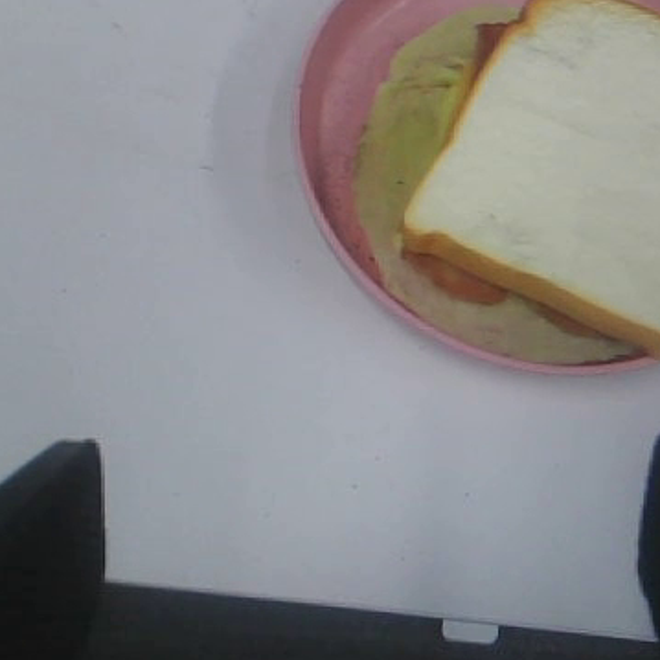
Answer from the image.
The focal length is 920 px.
Would moving the gripper 580 millimeters in its pointing direction leave it still before the pink plate near <339, 136>?
[A] Yes
[B] No
[B]
fingers to the sandwich near <580, 164> how far
[A] 114 millimeters
[B] 168 millimeters
[C] 363 millimeters
[D] 247 millimeters
[D]
How far left/right must the TCP travel to sit in line with the pink plate near <339, 136>?
9 millimeters left
